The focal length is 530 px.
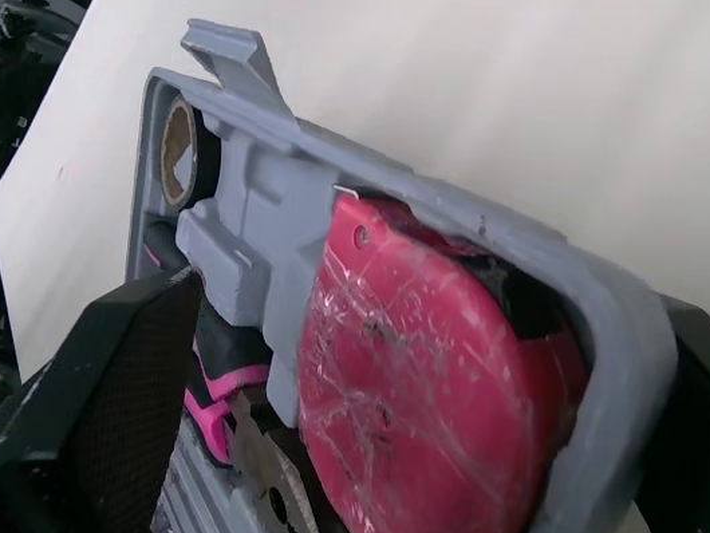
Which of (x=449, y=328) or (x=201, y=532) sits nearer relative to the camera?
(x=449, y=328)

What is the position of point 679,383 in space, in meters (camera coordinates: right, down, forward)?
(0.042, 0.015, 0.068)

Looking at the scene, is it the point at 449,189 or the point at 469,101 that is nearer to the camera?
the point at 449,189

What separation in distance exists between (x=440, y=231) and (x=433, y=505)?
0.041 m

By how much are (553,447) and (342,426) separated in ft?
0.134

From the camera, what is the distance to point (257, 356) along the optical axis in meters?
0.139

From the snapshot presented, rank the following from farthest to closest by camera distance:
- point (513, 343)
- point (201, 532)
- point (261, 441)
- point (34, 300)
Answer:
point (34, 300) → point (201, 532) → point (261, 441) → point (513, 343)

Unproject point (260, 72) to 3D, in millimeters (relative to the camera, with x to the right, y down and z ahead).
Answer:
(-21, -44, 116)

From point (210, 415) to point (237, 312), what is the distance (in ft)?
0.104

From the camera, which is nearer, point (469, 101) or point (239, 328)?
point (239, 328)

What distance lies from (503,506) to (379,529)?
0.091 feet

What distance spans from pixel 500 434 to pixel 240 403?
86 millimetres

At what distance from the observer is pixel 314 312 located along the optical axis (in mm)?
102

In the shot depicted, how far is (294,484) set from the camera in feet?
0.374

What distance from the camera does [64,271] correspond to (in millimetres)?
417

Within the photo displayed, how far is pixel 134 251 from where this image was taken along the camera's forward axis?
0.652 feet

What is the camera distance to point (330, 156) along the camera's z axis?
0.338 ft

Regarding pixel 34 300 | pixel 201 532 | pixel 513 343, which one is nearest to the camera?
pixel 513 343

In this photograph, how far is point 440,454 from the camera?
74 millimetres

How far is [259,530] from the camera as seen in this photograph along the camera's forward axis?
138 millimetres

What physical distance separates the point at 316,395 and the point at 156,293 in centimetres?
3.8

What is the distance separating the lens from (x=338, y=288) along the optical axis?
0.096m

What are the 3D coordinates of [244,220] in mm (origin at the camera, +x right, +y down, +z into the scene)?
(-31, -13, 147)
